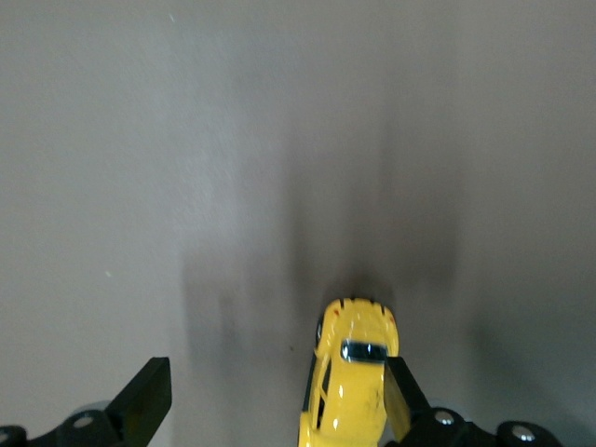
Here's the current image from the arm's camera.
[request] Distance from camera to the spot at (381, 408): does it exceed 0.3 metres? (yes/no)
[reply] no
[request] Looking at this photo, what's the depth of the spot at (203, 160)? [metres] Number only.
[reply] 0.196
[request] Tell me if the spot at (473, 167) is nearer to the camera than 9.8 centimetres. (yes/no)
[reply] no
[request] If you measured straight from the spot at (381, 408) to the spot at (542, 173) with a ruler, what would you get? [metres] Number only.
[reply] 0.159
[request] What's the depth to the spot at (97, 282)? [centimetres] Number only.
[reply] 20.0
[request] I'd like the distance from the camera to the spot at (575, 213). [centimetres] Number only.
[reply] 21.0
